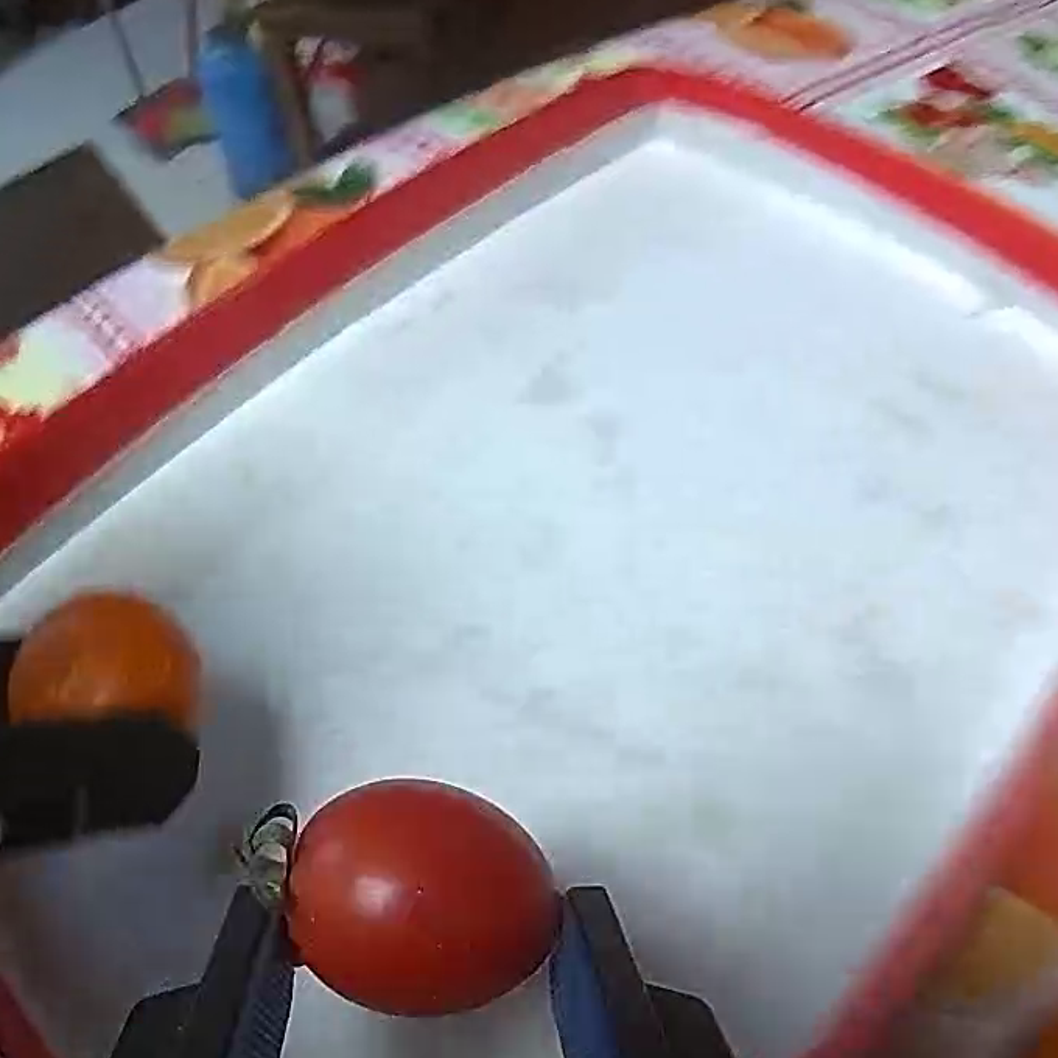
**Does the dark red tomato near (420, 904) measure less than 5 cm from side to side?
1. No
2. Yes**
2

